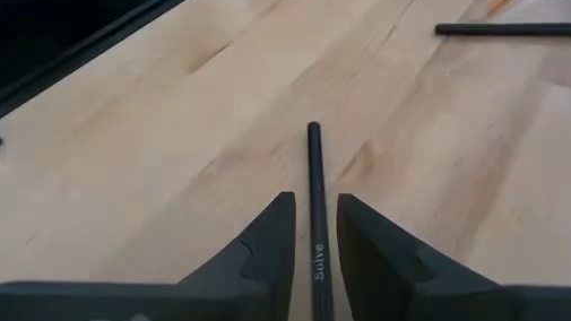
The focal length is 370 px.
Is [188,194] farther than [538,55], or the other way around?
[538,55]

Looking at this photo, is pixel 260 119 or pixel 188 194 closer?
pixel 188 194

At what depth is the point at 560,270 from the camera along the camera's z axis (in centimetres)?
11.1

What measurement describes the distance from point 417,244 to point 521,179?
83mm

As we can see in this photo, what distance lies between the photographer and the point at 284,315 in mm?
82

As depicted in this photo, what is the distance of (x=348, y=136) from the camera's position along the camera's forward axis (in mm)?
150

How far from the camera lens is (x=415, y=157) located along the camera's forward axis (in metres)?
0.14

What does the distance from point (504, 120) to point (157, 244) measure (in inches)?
5.65

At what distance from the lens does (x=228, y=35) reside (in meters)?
0.20

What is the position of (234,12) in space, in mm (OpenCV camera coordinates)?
(-30, -87, 214)

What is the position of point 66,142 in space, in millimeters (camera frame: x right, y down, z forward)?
(-95, -8, 158)

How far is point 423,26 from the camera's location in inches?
7.61

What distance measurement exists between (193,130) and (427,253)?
114mm

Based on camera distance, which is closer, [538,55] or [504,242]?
[504,242]

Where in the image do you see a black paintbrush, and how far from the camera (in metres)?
[314,193], 0.131 metres

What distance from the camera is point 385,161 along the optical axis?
14.1 cm

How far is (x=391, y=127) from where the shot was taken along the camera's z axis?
15.1 cm
